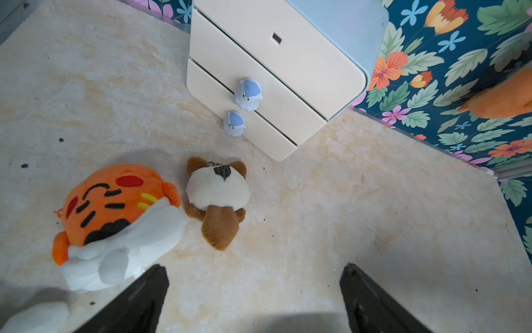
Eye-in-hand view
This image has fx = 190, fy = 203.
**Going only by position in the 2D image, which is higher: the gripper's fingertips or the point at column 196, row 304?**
The gripper's fingertips are higher in the 2D image.

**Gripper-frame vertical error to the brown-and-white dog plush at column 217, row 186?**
Move the gripper 2.2 cm down.

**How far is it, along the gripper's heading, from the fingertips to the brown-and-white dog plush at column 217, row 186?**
About 11.2 cm along the axis.

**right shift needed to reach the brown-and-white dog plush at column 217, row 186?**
No

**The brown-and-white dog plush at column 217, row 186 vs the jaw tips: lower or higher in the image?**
The brown-and-white dog plush at column 217, row 186 is higher in the image.

